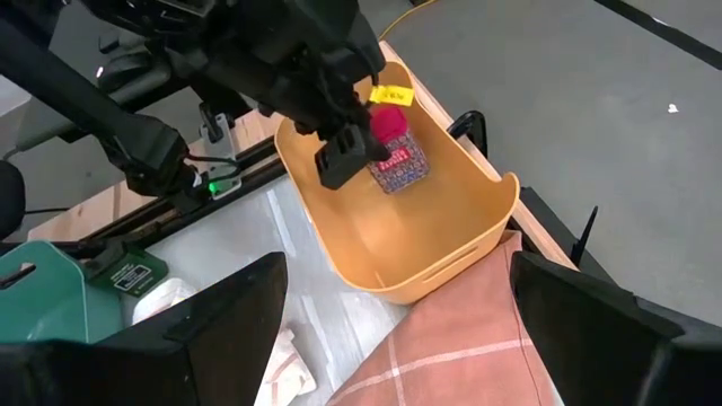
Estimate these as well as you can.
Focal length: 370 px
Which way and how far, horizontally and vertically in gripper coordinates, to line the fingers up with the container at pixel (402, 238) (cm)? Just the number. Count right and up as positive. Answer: 3.3, -14.7
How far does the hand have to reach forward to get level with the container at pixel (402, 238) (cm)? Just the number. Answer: 32.0
